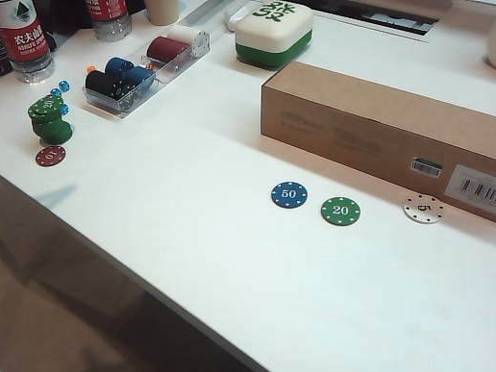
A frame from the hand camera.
**If this photo were rotated 180 degrees, which would then sit nearer the top edge, the green chip @ 338,210 or the bottle @ 13,16?**
the green chip

**Which vertical edge of the frame is the closest one to the green chip @ 338,210, left or right?**
right

**Treating the image as a 2D array with row 0 at the bottom, is the bottle @ 13,16 in a higher-numbered row than the blue chip @ 289,194?**
yes

**Which would a vertical shutter slit moving right-to-left across the frame expose last, the bottle @ 13,16 or the green chip @ 338,210?**
the bottle

